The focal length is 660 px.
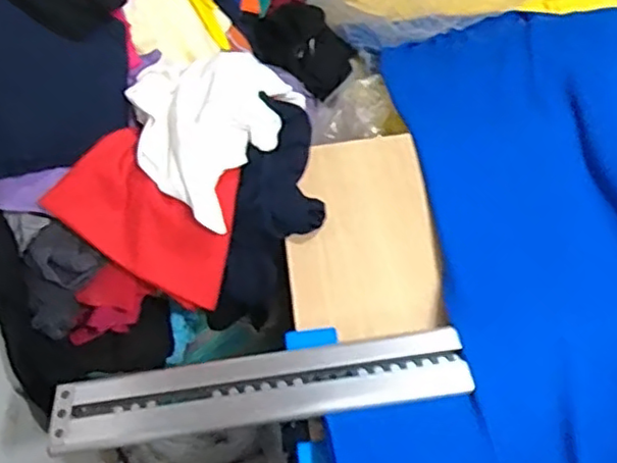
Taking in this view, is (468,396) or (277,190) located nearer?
(468,396)

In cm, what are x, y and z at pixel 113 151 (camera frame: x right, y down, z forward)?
(-28.8, -11.9, 97.6)

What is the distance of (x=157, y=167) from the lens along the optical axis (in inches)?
37.80

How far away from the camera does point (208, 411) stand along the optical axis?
30.80 inches

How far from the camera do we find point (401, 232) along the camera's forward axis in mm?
966

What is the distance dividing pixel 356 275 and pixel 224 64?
0.396 meters

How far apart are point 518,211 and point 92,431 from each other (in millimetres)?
636

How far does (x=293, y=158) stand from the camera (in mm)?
1032

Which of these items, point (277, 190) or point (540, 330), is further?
point (277, 190)

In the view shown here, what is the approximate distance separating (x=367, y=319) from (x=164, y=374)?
272mm

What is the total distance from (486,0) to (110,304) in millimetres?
1389

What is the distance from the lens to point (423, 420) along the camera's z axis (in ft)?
2.476

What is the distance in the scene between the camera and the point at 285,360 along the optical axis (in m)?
0.811

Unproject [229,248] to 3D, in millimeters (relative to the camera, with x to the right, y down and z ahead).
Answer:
(-116, 25, 979)

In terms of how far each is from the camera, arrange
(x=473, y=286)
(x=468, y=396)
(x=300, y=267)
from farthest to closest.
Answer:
(x=300, y=267) > (x=473, y=286) > (x=468, y=396)

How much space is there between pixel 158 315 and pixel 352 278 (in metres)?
0.347

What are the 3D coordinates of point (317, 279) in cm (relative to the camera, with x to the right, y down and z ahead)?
(1.3, 6.9, 94.4)

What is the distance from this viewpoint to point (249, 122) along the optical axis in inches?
39.00

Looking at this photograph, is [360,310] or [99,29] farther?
[99,29]

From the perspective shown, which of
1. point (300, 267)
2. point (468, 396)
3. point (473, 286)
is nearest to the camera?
point (468, 396)

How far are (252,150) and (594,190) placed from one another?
509 mm

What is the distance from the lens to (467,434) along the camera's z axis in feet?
2.428

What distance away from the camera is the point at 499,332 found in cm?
80.8
